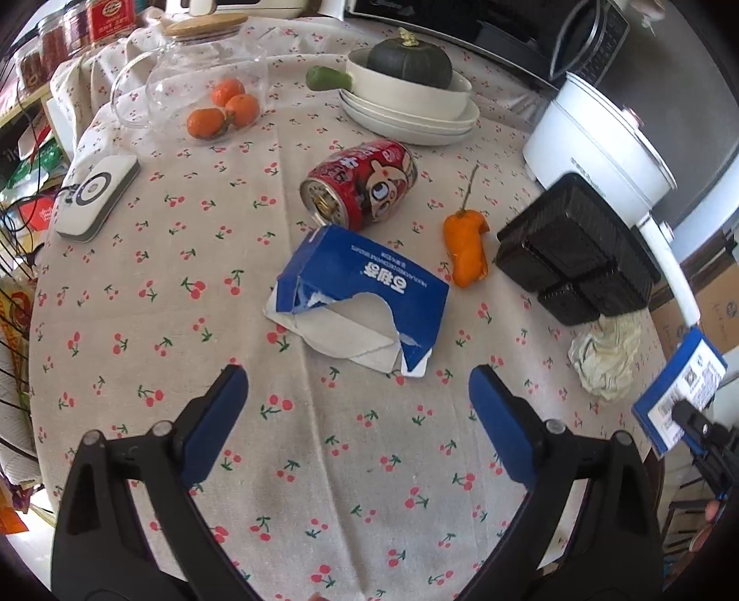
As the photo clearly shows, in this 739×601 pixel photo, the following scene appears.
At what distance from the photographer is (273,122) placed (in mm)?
257

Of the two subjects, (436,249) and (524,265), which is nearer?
(524,265)

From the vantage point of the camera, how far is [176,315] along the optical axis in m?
0.151

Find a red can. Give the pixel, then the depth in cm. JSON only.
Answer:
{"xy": [360, 185], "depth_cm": 17.9}

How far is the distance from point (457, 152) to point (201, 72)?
0.344 m

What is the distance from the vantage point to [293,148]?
24.4 cm

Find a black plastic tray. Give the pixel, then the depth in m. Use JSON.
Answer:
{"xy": [578, 259], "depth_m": 0.148}

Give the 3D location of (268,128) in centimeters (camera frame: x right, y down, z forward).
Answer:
(-9.3, -16.8, 25.1)

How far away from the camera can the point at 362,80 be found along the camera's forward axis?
23.3 centimetres

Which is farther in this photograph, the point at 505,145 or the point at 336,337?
the point at 505,145

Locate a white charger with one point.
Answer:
(97, 197)

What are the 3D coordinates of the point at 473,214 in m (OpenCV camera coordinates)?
(0.094, -0.062, 0.211)

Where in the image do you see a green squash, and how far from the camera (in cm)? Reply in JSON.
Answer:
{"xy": [409, 60], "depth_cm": 22.1}

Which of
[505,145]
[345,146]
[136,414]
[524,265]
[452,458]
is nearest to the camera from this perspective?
[136,414]

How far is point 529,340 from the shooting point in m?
0.195

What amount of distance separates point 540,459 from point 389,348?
4.82 inches

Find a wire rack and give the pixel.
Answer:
(9, 296)

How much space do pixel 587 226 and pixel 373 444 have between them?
0.598ft

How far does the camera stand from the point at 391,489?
13.4cm

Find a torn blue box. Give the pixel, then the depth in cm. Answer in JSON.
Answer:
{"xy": [365, 296], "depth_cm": 16.5}

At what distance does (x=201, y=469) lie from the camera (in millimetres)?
64

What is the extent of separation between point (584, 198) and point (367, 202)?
14.5cm

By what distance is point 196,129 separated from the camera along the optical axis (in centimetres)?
20.8
